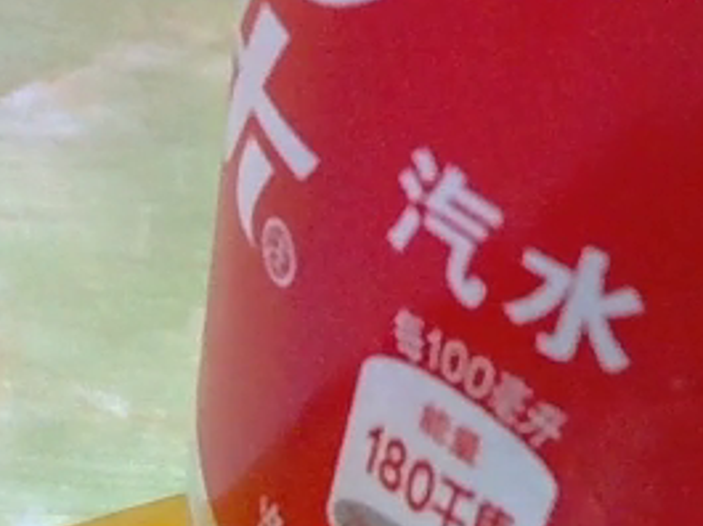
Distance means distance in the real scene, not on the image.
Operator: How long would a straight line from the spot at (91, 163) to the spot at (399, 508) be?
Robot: 0.07 m
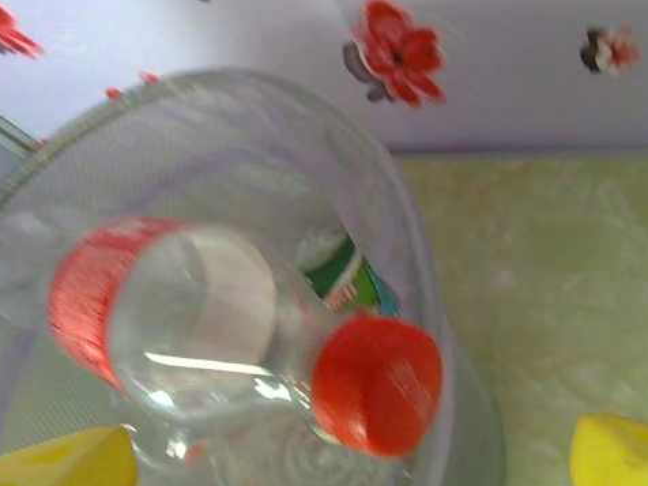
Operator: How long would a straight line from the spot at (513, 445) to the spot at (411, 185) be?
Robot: 0.24 m
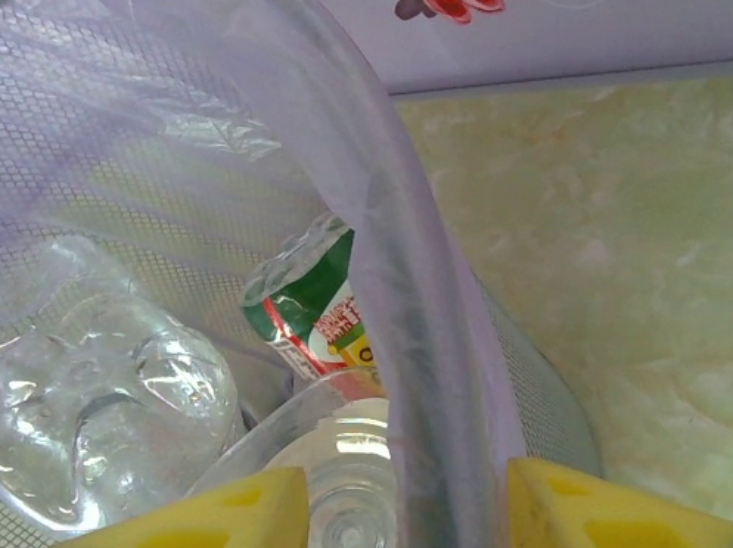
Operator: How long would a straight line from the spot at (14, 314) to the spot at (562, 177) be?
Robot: 0.30 m
